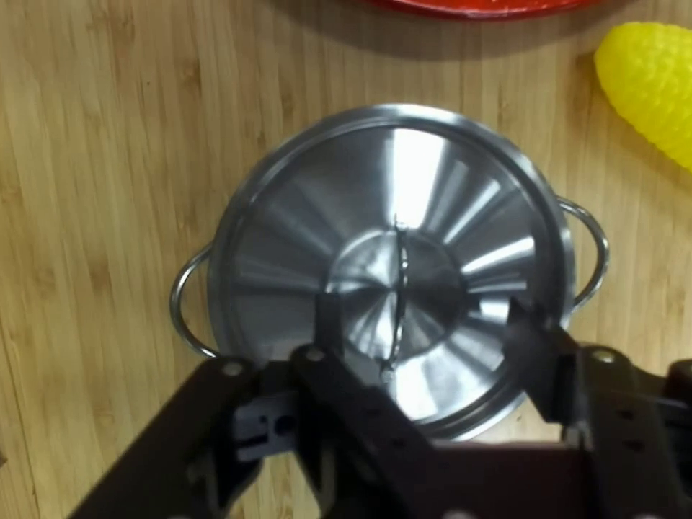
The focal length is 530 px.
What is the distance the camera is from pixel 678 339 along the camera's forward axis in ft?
0.807

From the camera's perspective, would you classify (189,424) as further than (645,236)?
No

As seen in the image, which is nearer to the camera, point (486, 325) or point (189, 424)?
point (189, 424)

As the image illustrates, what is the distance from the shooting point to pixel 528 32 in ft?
0.700

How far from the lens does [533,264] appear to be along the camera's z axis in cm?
16.8

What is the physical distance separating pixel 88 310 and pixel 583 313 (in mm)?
220

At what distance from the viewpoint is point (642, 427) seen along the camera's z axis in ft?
0.305

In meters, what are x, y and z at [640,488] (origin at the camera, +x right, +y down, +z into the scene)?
(0.042, 0.033, 0.076)

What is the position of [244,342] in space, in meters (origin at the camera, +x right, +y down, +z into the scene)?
(-0.032, 0.026, 0.166)

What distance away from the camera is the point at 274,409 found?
0.115 meters

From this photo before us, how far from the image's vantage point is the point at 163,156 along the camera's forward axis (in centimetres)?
21.7

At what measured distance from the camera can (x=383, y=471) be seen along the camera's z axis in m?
0.080

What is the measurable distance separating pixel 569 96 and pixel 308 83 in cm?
10.7

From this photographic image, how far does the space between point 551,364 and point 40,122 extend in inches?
8.20

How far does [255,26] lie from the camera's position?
20.8 centimetres

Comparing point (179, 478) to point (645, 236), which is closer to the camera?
point (179, 478)

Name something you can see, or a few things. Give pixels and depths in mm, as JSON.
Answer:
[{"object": "silvery round lid", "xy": [277, 231], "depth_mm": 161}, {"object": "small silver pot", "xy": [276, 279], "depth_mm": 164}]

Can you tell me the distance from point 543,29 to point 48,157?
206mm
